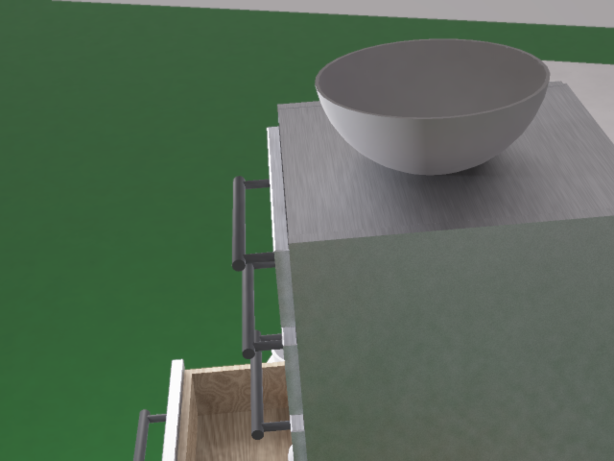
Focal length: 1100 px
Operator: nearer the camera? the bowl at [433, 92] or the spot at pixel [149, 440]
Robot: the bowl at [433, 92]
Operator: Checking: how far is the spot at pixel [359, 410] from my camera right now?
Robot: 88 cm
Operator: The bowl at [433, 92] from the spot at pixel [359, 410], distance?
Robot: 30 cm
